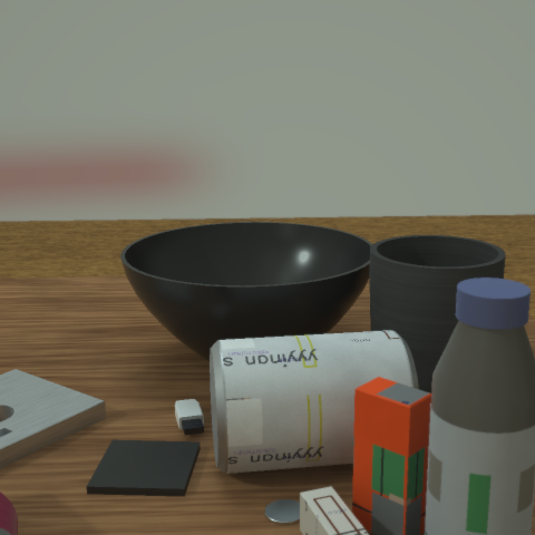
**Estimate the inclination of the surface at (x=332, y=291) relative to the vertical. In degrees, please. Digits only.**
15

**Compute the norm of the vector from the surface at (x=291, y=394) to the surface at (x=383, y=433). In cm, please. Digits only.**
6.3

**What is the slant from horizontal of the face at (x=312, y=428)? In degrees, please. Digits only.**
88

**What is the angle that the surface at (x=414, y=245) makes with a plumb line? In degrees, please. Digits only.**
0

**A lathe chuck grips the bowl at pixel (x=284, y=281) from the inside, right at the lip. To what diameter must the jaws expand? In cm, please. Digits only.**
18.3

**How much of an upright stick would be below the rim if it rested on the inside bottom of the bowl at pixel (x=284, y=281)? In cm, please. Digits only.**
7.9

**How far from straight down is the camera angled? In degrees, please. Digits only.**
74

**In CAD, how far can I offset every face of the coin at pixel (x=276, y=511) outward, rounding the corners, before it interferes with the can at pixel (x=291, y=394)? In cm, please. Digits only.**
2.0

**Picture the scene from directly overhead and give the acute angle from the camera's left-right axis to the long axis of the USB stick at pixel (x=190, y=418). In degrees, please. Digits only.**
77

